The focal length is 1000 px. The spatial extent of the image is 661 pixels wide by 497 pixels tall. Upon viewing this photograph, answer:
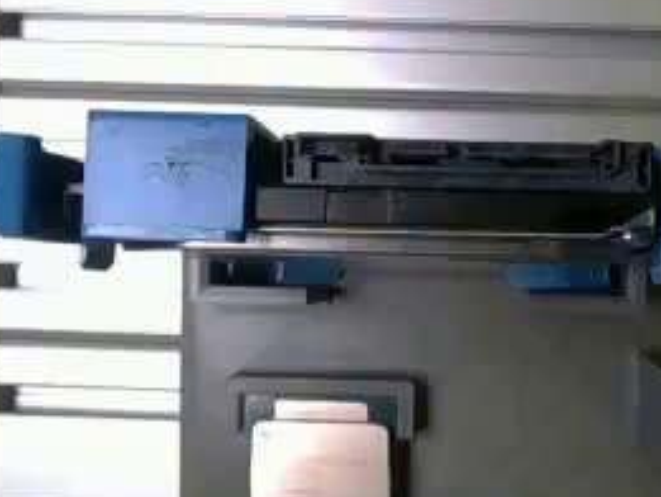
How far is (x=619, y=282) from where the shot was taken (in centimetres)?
27.0

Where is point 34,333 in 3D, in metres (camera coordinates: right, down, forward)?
(-0.095, 0.028, 0.343)

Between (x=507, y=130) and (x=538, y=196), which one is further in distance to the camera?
(x=507, y=130)

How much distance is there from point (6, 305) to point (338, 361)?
4.42 inches

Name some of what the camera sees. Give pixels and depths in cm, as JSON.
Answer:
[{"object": "fixture", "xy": [512, 361], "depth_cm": 30.6}, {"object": "processor chip", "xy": [315, 483], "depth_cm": 30.2}, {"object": "blue caddy", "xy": [363, 196], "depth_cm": 16.4}]

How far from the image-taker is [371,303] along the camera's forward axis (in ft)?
1.03

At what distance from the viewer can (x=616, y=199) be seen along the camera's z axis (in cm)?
15.8

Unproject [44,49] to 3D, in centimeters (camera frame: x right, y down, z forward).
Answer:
(-9.1, -6.4, 34.4)

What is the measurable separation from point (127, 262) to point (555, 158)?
0.673 ft

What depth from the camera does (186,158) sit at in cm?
16.3

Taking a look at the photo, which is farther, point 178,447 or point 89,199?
point 178,447

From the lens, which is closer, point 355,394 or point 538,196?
point 538,196

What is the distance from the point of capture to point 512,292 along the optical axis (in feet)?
1.00

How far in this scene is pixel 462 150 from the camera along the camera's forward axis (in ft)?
0.53

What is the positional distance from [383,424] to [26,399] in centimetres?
12.4

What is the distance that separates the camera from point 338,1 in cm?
32.6

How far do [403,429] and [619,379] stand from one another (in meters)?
0.07

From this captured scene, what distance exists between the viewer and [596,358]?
0.30 metres
